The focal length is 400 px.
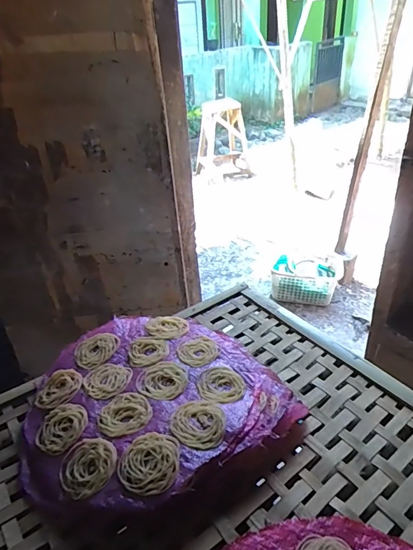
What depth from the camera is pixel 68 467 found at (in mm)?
505

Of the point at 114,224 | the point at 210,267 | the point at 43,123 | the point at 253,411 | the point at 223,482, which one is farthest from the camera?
the point at 210,267

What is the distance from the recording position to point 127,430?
531 mm

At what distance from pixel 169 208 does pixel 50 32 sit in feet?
1.900

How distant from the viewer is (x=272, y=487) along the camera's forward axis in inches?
20.25

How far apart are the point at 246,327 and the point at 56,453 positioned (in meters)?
0.400

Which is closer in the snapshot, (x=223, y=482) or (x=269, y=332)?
(x=223, y=482)

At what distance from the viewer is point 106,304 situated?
1.485 m

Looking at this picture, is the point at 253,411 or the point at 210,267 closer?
the point at 253,411

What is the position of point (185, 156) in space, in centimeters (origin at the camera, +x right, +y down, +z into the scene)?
(-7.0, -39.1, 131.2)

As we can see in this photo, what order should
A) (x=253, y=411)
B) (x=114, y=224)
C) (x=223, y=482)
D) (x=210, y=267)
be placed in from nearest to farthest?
(x=223, y=482) → (x=253, y=411) → (x=114, y=224) → (x=210, y=267)

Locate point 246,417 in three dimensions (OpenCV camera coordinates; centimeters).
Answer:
(5.6, 19.6, 54.7)

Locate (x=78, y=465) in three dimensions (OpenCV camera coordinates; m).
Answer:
(-0.161, 0.241, 0.503)

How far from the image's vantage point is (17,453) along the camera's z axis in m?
0.559

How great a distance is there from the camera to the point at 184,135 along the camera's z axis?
4.220ft

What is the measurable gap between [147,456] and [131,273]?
99.4cm

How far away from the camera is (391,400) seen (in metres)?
0.610

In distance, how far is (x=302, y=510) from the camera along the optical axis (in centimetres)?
48.7

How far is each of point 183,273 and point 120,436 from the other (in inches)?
39.24

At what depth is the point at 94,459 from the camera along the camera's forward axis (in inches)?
19.76

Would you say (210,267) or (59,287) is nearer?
(59,287)

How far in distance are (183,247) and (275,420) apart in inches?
37.95

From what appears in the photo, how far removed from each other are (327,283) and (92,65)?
164.7cm
